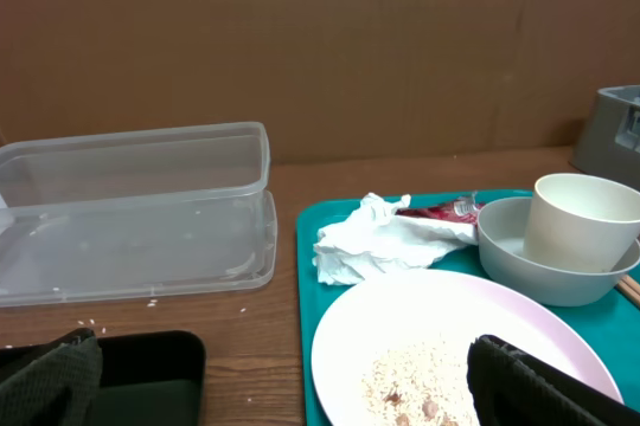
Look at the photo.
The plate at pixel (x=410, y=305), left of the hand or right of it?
Right.

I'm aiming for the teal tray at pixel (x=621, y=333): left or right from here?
Right.

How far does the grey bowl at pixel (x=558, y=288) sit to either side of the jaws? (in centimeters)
Right: 20.7 cm.

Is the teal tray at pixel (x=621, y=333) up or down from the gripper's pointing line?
Down.

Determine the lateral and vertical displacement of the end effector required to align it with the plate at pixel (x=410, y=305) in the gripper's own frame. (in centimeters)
Right: 10.2 cm, down: 13.4 cm.

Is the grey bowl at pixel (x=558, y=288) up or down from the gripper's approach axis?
Down.

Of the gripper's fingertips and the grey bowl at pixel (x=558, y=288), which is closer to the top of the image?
The grey bowl at pixel (x=558, y=288).

